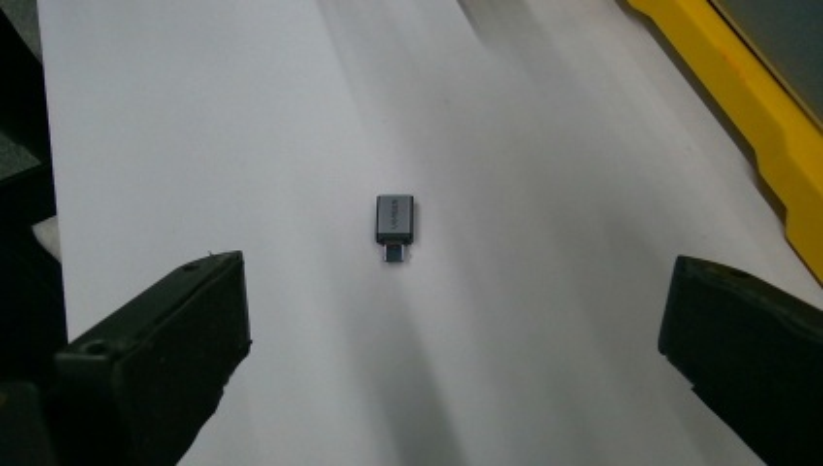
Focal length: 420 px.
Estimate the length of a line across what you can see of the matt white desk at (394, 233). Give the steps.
True span ≈ 29.1 cm
Endpoints: (61, 233), (783, 233)
Span in pixels = 783 - 61 = 722 px
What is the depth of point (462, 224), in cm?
17.0
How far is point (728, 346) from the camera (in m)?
0.074
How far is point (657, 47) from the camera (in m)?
0.195
